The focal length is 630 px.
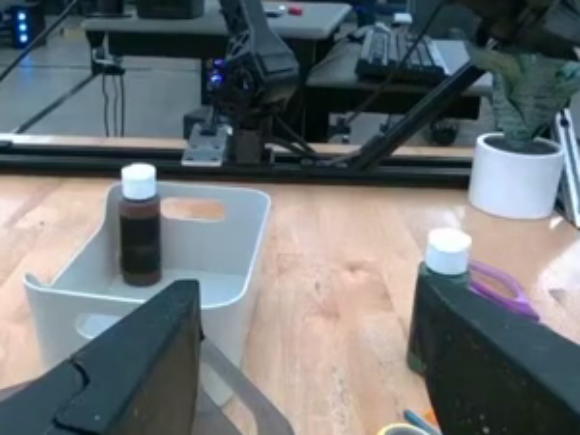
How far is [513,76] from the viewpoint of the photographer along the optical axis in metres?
0.66

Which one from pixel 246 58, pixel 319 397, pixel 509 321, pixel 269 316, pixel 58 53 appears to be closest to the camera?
pixel 509 321

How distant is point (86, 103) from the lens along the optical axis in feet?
11.73

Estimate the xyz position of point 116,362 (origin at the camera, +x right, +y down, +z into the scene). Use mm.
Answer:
(-20, 17, 73)

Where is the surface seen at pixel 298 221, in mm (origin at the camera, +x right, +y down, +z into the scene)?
(8, 3, 674)

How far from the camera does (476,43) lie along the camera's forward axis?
26.00 inches

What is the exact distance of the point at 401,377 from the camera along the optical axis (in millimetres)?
438

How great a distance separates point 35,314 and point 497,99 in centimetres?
52.4

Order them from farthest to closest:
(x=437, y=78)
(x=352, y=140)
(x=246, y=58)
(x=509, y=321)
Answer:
(x=352, y=140) > (x=437, y=78) > (x=246, y=58) > (x=509, y=321)

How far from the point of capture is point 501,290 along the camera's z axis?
0.55 meters

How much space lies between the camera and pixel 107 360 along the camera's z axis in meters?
0.07

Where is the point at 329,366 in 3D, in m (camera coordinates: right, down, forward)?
(0.026, 0.103, 0.444)

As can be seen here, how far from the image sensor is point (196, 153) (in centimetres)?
80.4

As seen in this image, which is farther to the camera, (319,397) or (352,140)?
(352,140)

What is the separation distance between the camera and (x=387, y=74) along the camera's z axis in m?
1.04

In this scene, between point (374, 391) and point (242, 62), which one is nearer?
point (374, 391)

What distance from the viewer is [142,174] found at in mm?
501

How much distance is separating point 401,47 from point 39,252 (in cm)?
78.8

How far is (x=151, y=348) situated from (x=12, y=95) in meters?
4.19

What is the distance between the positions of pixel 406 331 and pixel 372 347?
3.6cm

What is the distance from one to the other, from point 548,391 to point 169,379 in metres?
0.04

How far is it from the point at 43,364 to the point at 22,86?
4.09m

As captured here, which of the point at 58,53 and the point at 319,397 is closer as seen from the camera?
the point at 319,397
